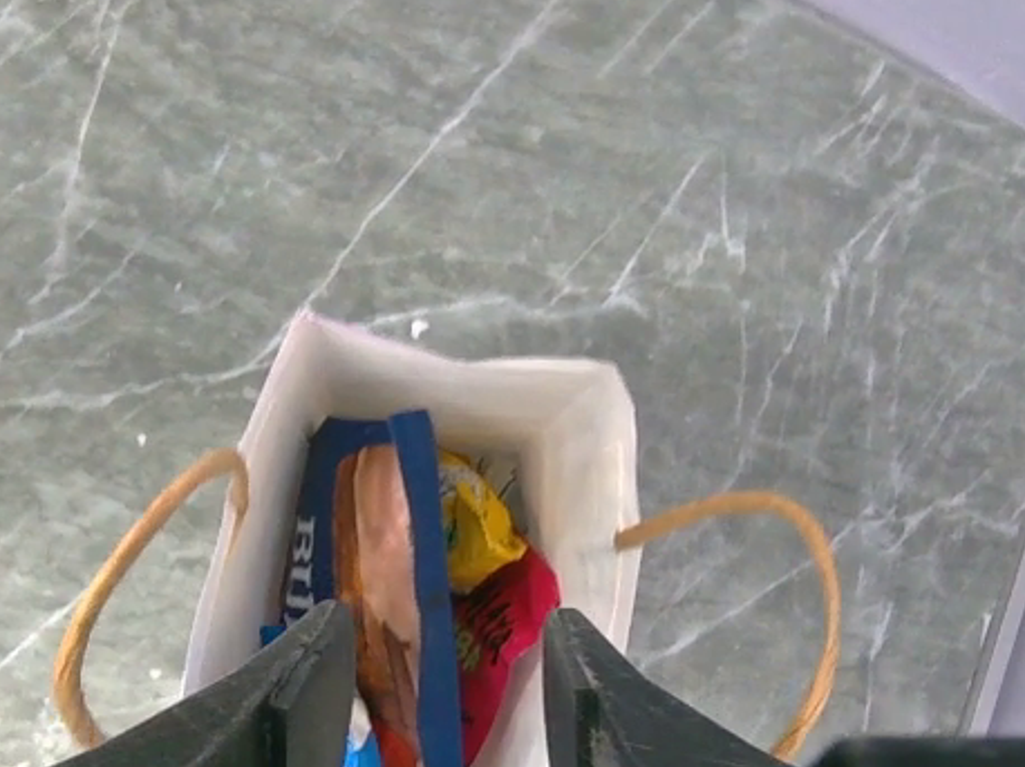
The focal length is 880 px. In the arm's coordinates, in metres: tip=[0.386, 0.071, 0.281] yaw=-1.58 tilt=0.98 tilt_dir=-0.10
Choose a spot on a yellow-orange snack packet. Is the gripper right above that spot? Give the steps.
Yellow-orange snack packet: at (482, 542)
Where the gripper would land: (421, 605)
Offset right in the picture ≈ 0.027 m
Offset up in the picture ≈ 0.022 m
Picture right, in the arm's axes = (cos(yaw), sin(yaw)) = (cos(-1.58), sin(-1.58)) = (-0.009, -1.000)
Picture up, in the arm's axes = (-sin(yaw), cos(yaw)) = (1.000, -0.009)
Move = offset right × picture right + offset up × picture up = 0.027 × (-0.009, -1.000) + 0.022 × (1.000, -0.009) = (0.022, -0.027) m
New position = tip + move = (0.386, 0.071) + (0.022, -0.027) = (0.408, 0.044) m
Length of the move = √(0.022² + (-0.027)²) = 0.035 m
Lined up (within 0.02 m)? 0.035 ≥ 0.02, so no
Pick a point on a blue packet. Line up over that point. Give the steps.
Blue packet: at (408, 430)
Where the gripper would land: (421, 605)
Offset right in the picture ≈ -0.003 m
Offset up in the picture ≈ 0.052 m
Picture right, in the arm's axes = (cos(yaw), sin(yaw)) = (cos(-1.58), sin(-1.58)) = (-0.009, -1.000)
Picture up, in the arm's axes = (-sin(yaw), cos(yaw)) = (1.000, -0.009)
Move = offset right × picture right + offset up × picture up = -0.003 × (-0.009, -1.000) + 0.052 × (1.000, -0.009) = (0.052, 0.003) m
New position = tip + move = (0.386, 0.071) + (0.052, 0.003) = (0.438, 0.074) m
Length of the move = √(0.052² + 0.003²) = 0.052 m
Lined up already (within 0.02 m)? 0.052 ≥ 0.02, so no
